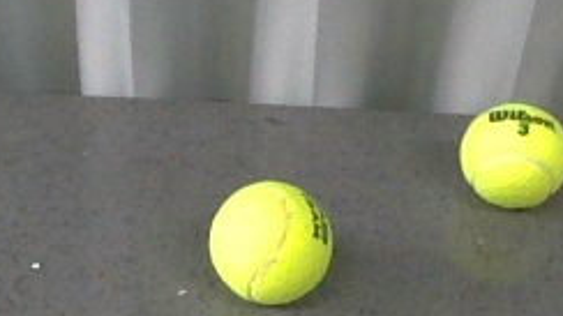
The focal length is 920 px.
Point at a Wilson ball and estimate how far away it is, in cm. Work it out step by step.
Position in the image: (515, 144)
Endpoints: (498, 206), (531, 107)
Span in the image = sqrt((531 - 498)**2 + (206 - 107)**2) = 104 px
Physical span ~ 6.7 cm
Distance = focal length * physical span / span in the image = 920 * 6.7 / 104 = 59.3 cm
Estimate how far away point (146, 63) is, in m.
0.71
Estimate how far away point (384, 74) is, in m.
0.72
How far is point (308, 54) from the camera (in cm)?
69.6
